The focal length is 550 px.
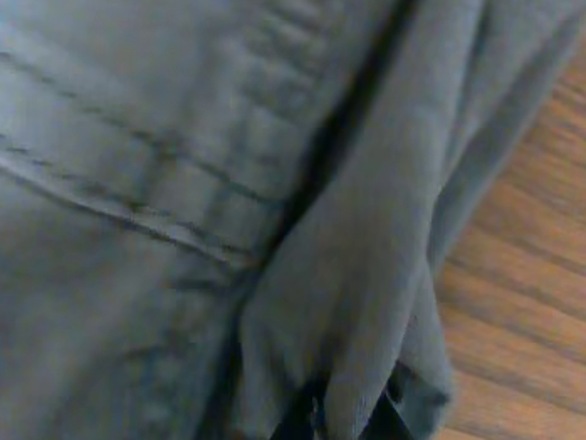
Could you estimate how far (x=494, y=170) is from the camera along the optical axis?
10.8 centimetres

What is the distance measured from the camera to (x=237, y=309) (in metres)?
0.11

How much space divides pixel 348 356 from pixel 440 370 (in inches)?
1.21

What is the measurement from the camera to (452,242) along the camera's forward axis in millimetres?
110

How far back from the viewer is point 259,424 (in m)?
0.10

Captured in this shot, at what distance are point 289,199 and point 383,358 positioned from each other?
3.4 cm

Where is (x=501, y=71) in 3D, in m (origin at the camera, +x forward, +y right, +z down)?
(0.103, 0.041, -0.029)

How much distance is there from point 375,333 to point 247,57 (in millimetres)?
54

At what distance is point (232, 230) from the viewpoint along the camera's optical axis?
0.11 metres

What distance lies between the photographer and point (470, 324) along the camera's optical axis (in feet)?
0.37

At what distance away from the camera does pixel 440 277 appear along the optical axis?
11.1 cm

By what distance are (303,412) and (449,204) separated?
5.1cm

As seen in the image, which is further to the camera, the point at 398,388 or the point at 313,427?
the point at 398,388

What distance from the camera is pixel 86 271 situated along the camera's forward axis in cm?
10.3

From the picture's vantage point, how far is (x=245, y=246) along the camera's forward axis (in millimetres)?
106

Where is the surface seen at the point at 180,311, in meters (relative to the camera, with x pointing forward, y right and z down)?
(0.107, -0.021, 0.018)

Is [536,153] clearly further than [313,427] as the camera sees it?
Yes

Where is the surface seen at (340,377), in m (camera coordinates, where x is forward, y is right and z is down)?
(0.091, 0.008, 0.026)

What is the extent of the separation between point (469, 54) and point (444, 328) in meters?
0.06

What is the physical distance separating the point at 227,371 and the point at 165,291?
0.065 feet
